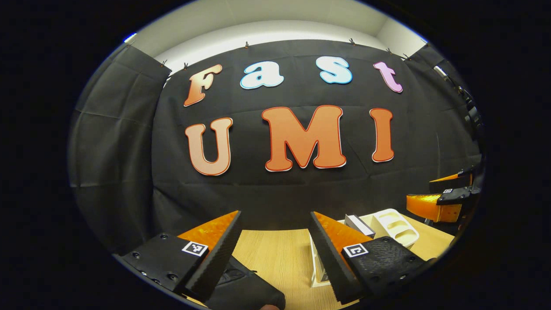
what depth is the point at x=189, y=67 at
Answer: 734 millimeters
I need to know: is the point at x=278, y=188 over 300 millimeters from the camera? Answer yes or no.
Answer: Yes
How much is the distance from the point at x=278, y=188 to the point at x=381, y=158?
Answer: 559 millimeters
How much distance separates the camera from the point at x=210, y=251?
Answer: 65 millimeters
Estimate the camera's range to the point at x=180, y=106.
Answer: 746 millimeters
